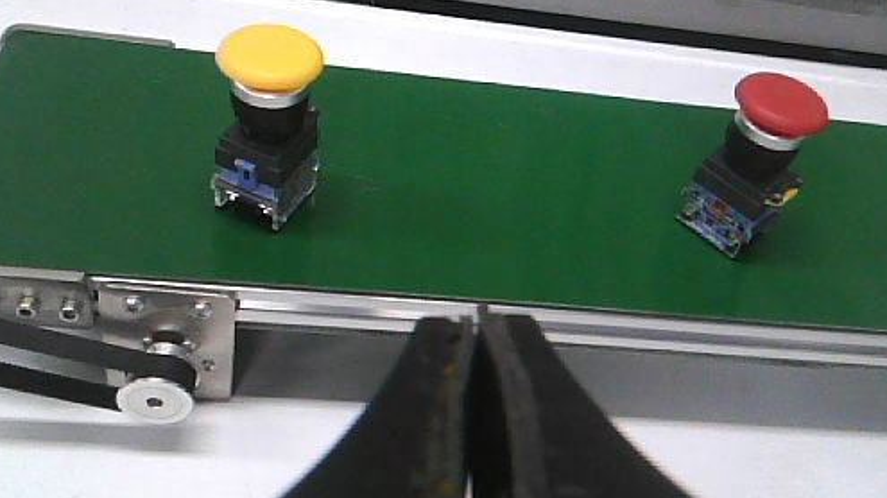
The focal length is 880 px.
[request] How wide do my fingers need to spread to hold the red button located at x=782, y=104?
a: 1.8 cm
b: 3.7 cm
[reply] b: 3.7 cm
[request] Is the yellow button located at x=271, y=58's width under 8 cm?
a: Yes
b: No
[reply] a: Yes
